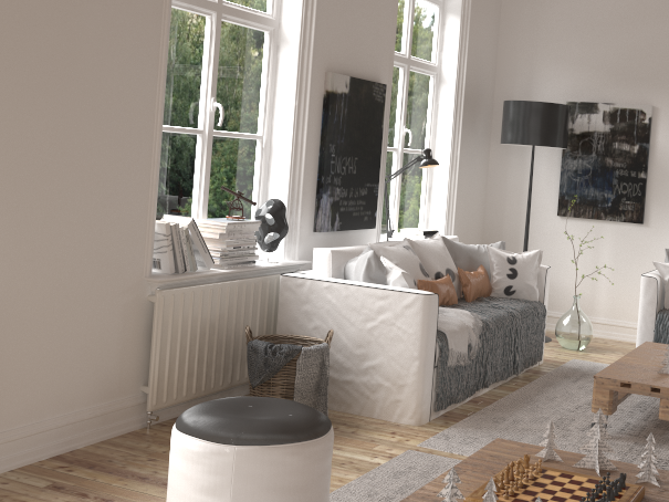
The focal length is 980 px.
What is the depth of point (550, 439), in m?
3.27
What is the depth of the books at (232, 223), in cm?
490.1
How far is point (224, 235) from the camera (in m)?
4.89
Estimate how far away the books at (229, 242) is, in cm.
492.6
